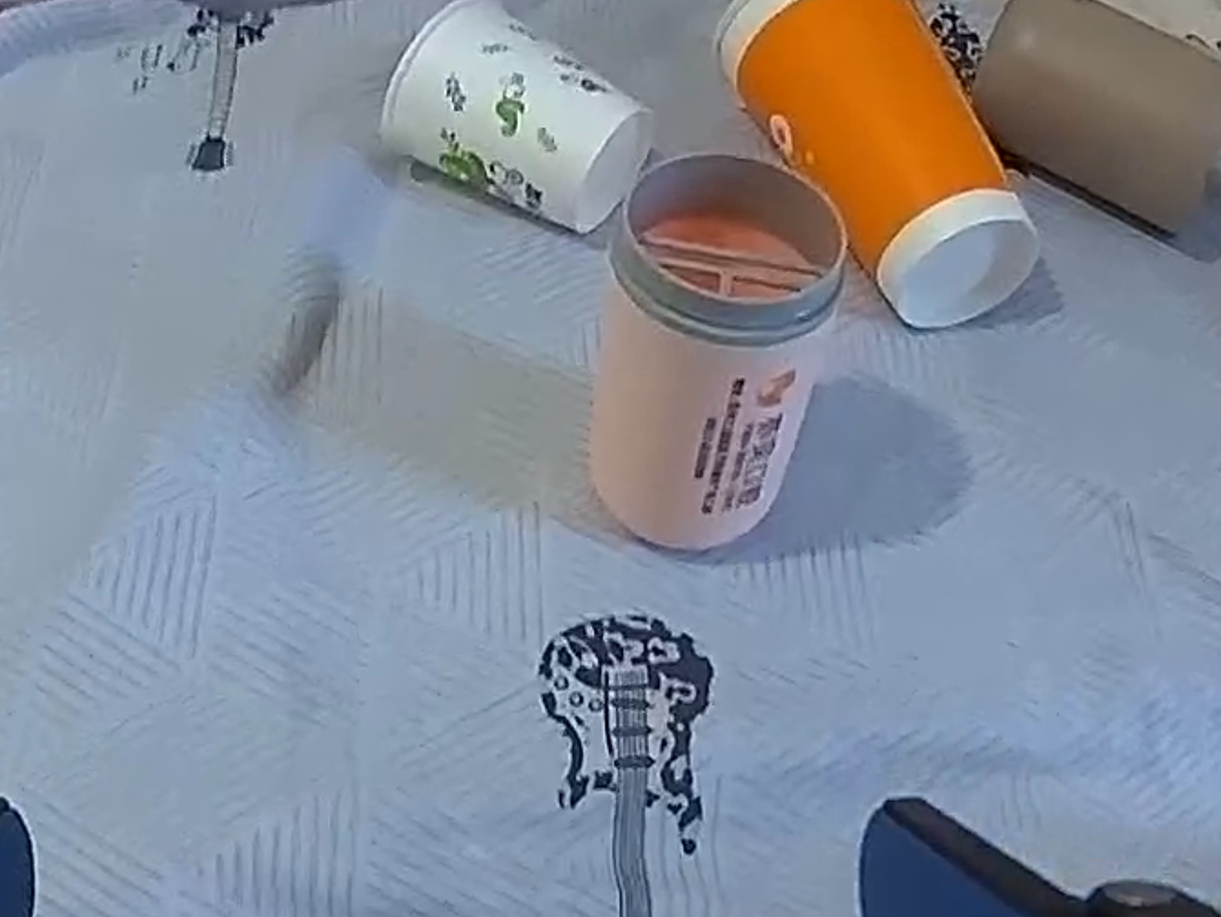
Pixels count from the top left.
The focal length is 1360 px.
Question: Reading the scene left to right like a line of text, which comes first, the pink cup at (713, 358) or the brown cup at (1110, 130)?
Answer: the pink cup

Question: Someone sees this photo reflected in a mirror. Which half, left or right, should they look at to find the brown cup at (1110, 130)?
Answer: left

